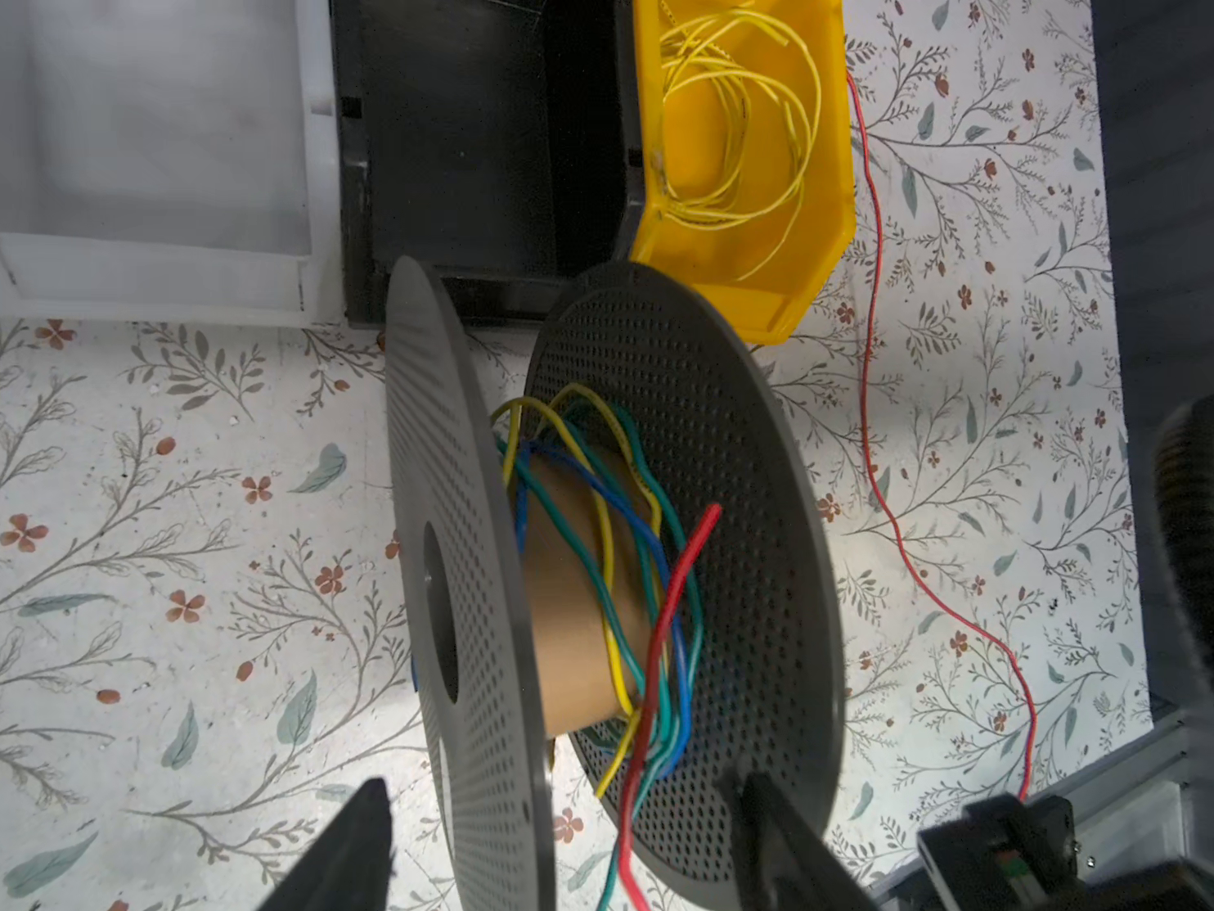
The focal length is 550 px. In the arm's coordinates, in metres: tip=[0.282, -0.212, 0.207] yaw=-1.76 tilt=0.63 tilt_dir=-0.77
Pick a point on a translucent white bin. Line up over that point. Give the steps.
Translucent white bin: at (112, 141)
Going straight down, the gripper lands at: (557, 811)
Error right in the picture ≈ -0.123 m
Error up in the picture ≈ 0.192 m
Picture right, in the arm's axes = (cos(yaw), sin(yaw)) = (cos(-1.76), sin(-1.76)) = (-0.188, -0.982)
Picture up, in the arm's axes = (-sin(yaw), cos(yaw)) = (0.982, -0.188)
Move = error right · picture right + error up · picture up = -0.123 · (-0.188, -0.982) + 0.192 · (0.982, -0.188) = (0.212, 0.085) m
New position = tip + move = (0.282, -0.212) + (0.212, 0.085) = (0.494, -0.127) m
Distance to move = √(0.212² + 0.085²) = 0.228 m
Lined up to begin with (within 0.02 m)? 0.228 ≥ 0.02, so no
